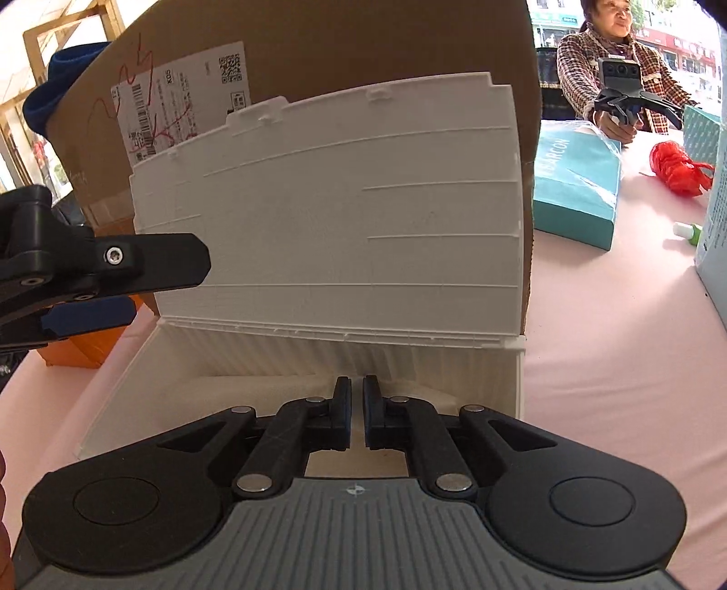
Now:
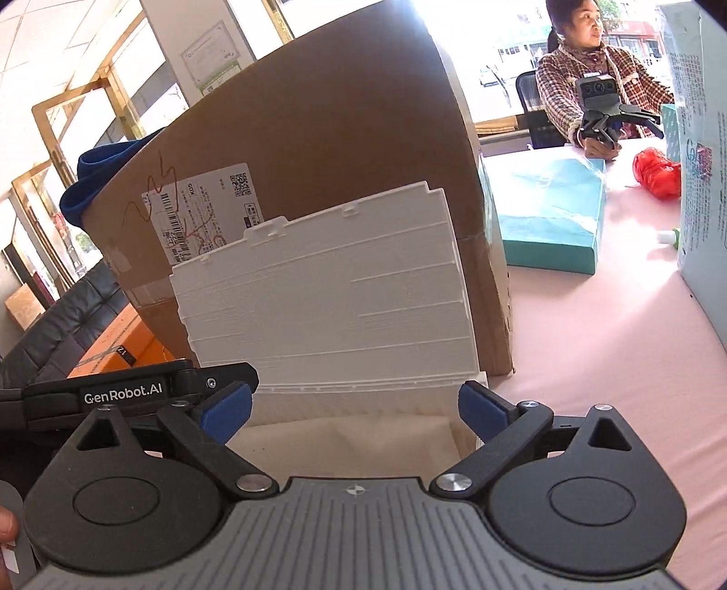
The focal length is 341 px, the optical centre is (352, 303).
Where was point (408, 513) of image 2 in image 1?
on the gripper
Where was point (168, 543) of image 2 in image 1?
on the gripper
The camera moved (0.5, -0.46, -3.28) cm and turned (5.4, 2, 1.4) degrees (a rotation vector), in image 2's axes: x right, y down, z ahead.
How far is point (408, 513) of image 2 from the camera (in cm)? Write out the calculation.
Match in image 1: it moves with the camera, so can't triangulate
Estimated depth ≈ 4.8 cm
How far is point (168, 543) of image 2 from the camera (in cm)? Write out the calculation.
Match in image 1: it moves with the camera, so can't triangulate
Estimated depth ≈ 3.7 cm
